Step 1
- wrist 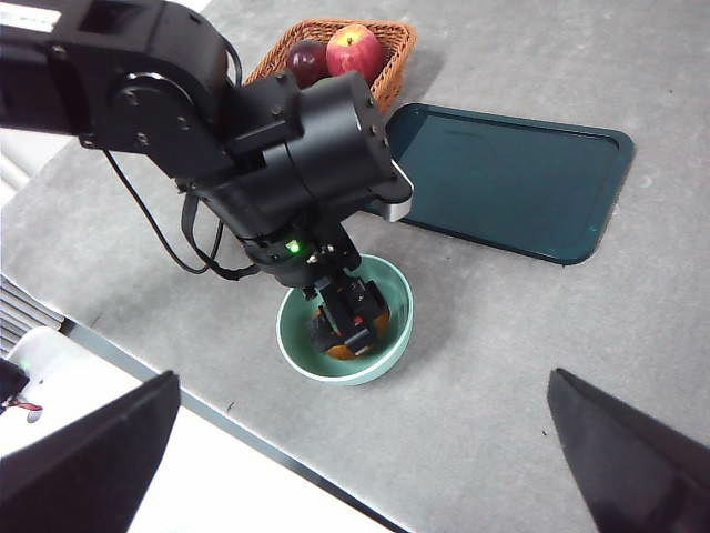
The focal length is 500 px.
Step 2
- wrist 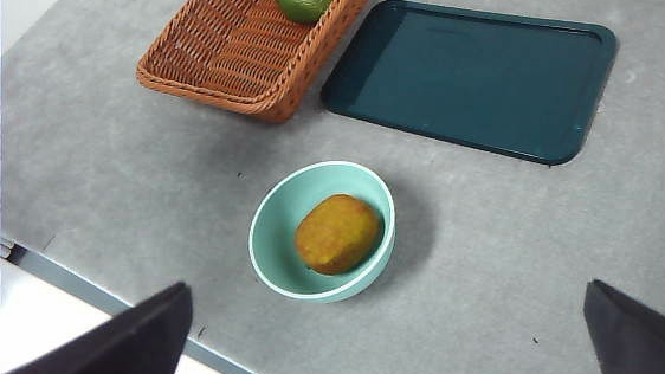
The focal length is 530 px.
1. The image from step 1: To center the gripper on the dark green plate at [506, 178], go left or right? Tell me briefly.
Easy: right.
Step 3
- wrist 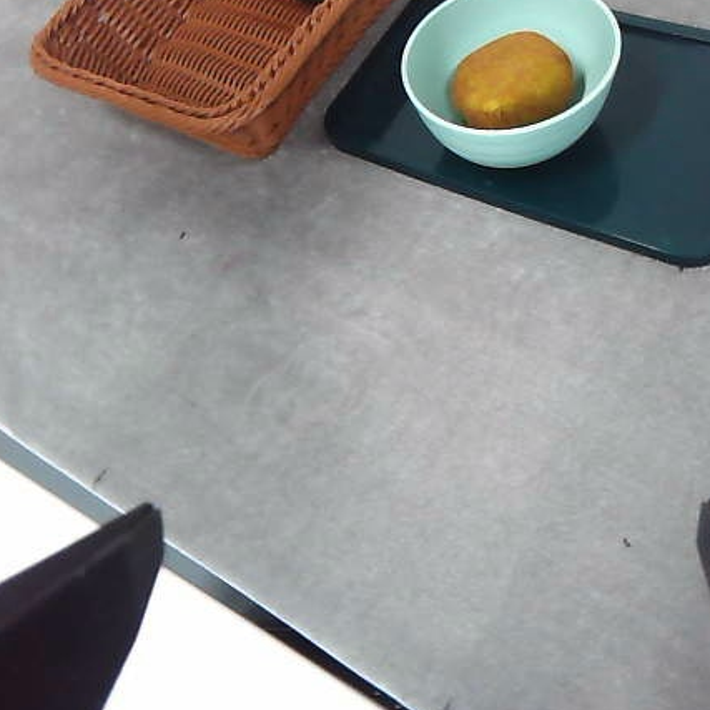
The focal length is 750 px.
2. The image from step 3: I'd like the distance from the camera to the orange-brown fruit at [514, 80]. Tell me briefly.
Approximately 42.2 cm.
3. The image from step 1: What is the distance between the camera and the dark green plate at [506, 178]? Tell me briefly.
Roughly 51.5 cm from the viewpoint.
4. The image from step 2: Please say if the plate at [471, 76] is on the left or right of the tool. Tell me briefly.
Right, that's it.
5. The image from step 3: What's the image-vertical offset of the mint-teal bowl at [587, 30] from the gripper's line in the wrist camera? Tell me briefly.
Around 8.4 cm up, I think.
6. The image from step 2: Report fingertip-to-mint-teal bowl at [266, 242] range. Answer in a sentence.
The fingertips are 32.8 cm from the mint-teal bowl at [266, 242].
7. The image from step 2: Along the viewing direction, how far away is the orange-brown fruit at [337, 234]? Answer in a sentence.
I'd say 42.2 cm.
